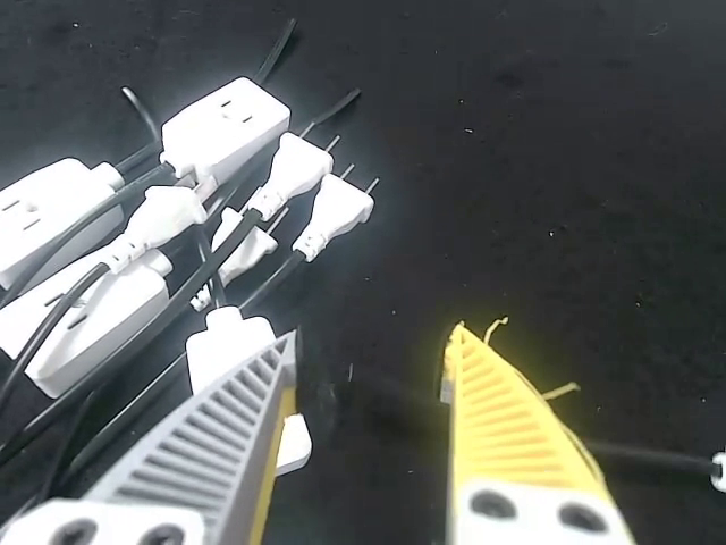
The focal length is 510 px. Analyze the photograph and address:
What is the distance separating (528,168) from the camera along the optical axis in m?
0.260

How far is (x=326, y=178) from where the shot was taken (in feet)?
0.710

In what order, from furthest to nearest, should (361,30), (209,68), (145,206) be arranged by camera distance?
(361,30)
(209,68)
(145,206)

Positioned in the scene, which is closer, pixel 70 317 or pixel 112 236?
pixel 70 317

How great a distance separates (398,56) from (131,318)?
0.210 meters

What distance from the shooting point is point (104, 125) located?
247 mm

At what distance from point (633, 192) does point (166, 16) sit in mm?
270

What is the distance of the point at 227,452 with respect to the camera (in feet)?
0.280

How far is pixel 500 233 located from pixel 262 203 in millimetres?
110

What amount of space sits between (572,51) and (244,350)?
273 millimetres

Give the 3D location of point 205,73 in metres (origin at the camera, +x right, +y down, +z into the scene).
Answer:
(-0.076, -0.101, 0.272)

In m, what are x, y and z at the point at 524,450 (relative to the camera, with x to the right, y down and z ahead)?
(0.031, 0.033, 0.093)

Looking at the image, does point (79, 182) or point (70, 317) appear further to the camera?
point (79, 182)

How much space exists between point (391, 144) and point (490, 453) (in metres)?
0.191

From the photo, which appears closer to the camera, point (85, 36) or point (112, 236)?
point (112, 236)

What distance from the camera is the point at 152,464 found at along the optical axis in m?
0.081

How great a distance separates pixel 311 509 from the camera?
0.553 feet

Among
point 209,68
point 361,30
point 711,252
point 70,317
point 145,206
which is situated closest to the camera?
point 70,317

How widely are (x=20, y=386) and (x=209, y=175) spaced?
9.8cm

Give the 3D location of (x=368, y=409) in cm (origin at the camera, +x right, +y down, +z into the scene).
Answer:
(0.7, 5.2, 18.8)

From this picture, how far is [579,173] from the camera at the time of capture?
10.34 inches

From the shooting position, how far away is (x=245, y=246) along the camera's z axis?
0.197m

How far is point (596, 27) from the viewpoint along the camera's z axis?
33.1 cm
